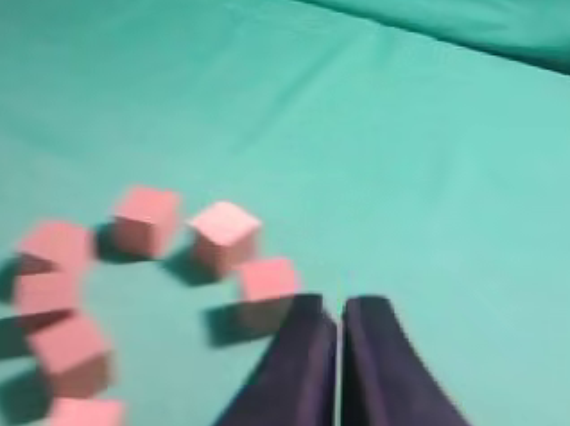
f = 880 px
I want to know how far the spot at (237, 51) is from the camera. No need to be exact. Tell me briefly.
Close to 76 centimetres.
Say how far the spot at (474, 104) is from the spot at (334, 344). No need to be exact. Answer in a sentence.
It's about 62 centimetres.
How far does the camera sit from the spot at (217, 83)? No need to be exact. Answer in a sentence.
It's about 71 centimetres away.
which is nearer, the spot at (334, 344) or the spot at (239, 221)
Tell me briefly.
The spot at (334, 344).
